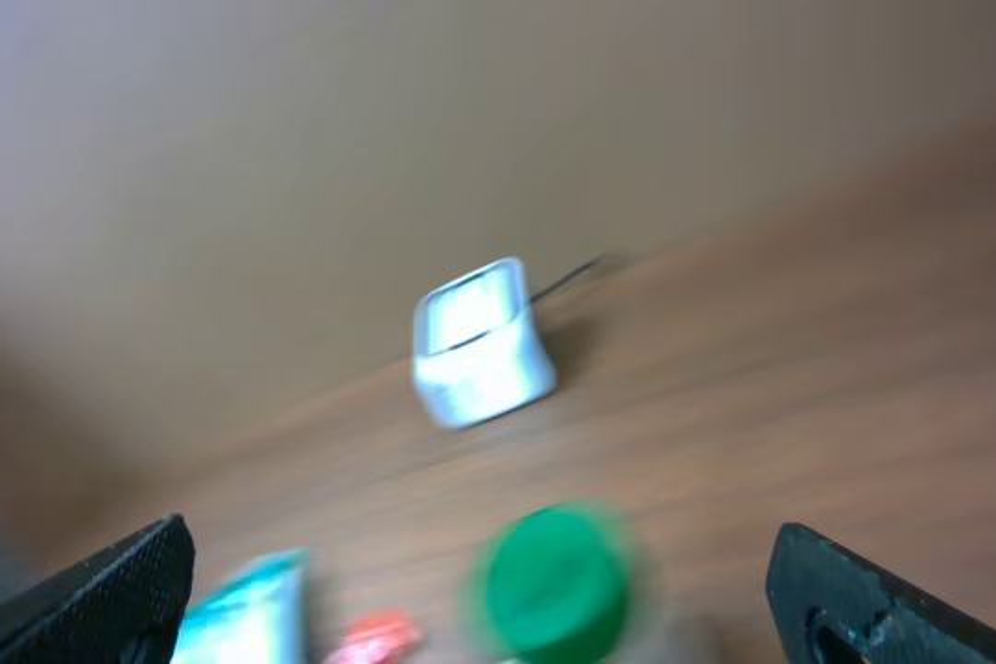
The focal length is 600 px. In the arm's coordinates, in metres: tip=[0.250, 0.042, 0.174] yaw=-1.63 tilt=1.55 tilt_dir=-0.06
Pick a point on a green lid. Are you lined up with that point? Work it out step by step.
Green lid: at (550, 591)
Going straight down, the gripper lands: below the picture
Error right in the picture ≈ -0.027 m
Error up in the picture ≈ 0.083 m
Picture right, in the arm's axes = (cos(yaw), sin(yaw)) = (cos(-1.63), sin(-1.63)) = (-0.059, -0.998)
Picture up, in the arm's axes = (-sin(yaw), cos(yaw)) = (0.998, -0.059)
Move = error right × picture right + error up × picture up = -0.027 × (-0.059, -0.998) + 0.083 × (0.998, -0.059) = (0.084, 0.022) m
Target = tip + move = (0.250, 0.042) + (0.084, 0.022) = (0.334, 0.064) m
Distance to move = √(0.084² + 0.022²) = 0.087 m
Lined up (within 0.02 m)? 0.087 ≥ 0.02, so no
